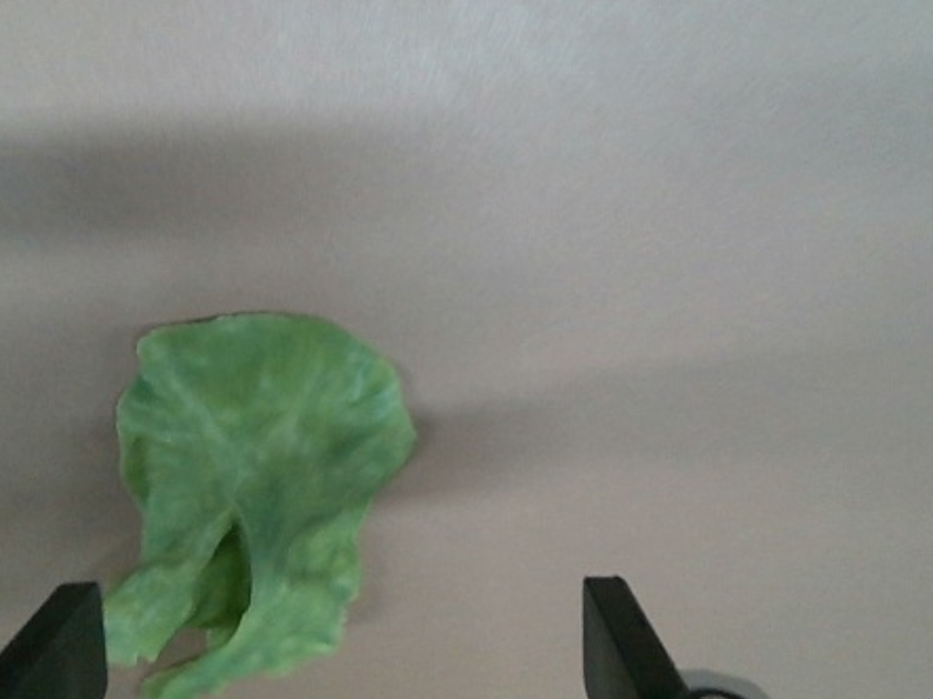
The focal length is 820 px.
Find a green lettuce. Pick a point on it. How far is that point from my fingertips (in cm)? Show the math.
Where the fingertips would meet: pixel (345, 590), depth ≈ 16.4 cm
Green lettuce: pixel (264, 426), depth ≈ 23.6 cm
Forward = object depth - fingertip depth = 23.6 - 16.4 = 7.2 cm
Right of the fingertips ≈ -2.8 cm
Down from the fingertips ≈ -2.1 cm
Straight-line distance = sqrt(forward^2 + right^2 + down^2) = sqrt(7.2^2 + (-2.8)^2 + (-2.1)^2) = 8.0 cm
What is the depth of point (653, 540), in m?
0.269
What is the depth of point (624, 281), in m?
0.243
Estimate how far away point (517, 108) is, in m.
0.226
